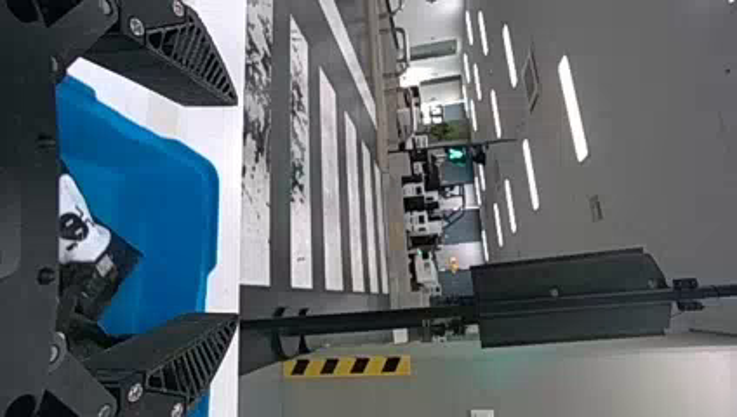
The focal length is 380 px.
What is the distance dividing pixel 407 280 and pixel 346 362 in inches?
214.05

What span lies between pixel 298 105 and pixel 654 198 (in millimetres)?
2936

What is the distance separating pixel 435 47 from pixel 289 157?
6.457m

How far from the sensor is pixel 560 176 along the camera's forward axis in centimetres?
503.7

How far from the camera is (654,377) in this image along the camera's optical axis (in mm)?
1939

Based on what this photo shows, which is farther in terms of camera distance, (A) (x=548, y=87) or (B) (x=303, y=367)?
(A) (x=548, y=87)

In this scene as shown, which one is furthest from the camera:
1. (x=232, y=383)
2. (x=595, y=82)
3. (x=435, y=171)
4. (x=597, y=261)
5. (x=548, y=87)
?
(x=435, y=171)

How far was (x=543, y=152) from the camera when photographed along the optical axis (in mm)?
5674

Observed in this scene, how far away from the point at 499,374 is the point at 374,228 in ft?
12.932

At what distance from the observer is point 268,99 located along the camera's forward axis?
2.548 meters

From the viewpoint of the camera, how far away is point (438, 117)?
27.348 feet

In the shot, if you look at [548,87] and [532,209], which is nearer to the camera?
[548,87]

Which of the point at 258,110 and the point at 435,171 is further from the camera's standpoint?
the point at 435,171

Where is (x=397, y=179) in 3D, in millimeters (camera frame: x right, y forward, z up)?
(455, 7578, 540)

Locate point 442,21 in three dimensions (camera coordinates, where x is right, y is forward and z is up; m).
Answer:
(1.440, 7.967, 3.930)

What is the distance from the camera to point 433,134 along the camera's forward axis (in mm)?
8362

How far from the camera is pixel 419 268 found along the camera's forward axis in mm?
9209

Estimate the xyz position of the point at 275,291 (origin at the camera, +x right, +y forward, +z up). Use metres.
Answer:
(-0.622, 2.372, -0.531)

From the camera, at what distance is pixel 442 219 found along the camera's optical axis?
8.896 meters

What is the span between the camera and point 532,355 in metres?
2.099

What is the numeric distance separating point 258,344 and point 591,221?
373.9 cm

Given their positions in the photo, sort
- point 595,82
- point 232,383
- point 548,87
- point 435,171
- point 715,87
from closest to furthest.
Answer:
point 232,383
point 715,87
point 595,82
point 548,87
point 435,171

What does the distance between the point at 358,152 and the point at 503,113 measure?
3.615m
